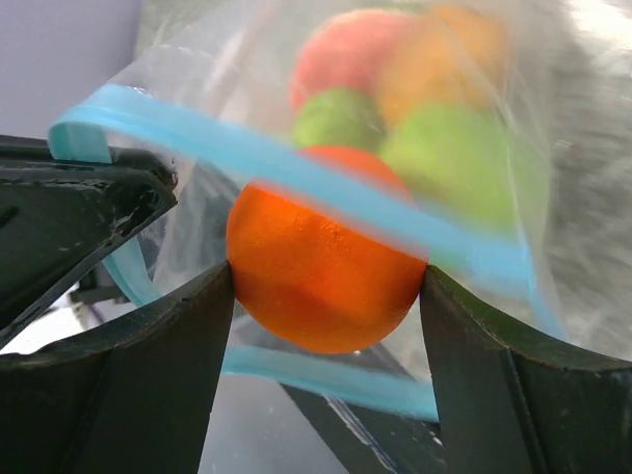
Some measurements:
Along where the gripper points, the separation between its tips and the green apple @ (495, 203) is 8.3cm.
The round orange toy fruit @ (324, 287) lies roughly 2.1cm from the fingertips.
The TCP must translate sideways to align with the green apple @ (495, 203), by 9.6cm right.
